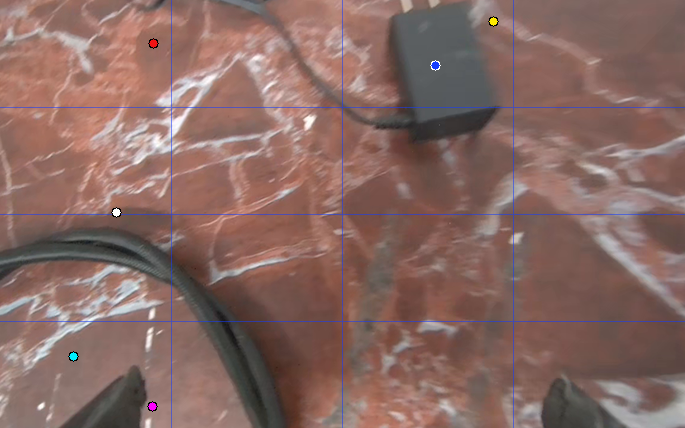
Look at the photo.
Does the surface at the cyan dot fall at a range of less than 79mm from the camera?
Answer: No
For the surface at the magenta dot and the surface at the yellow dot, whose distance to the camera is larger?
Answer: The surface at the yellow dot
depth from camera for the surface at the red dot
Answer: 192mm
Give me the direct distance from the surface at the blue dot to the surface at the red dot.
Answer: 138mm
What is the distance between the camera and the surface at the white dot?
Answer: 178mm
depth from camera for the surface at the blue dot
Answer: 162mm
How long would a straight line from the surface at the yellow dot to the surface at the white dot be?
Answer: 198mm
